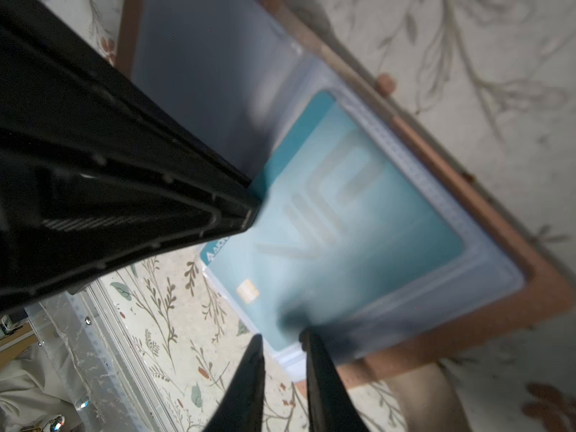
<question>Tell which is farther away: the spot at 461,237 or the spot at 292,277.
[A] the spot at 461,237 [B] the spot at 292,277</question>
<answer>[B]</answer>
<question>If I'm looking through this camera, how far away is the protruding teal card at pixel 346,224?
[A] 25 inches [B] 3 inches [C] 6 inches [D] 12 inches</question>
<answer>[B]</answer>
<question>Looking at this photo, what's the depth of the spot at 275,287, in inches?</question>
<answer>4 inches</answer>
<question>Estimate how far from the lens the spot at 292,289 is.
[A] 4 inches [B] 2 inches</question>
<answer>[A]</answer>
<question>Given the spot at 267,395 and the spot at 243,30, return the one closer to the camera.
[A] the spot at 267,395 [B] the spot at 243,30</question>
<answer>[B]</answer>
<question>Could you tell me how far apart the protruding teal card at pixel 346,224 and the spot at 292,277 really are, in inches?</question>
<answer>1 inch</answer>
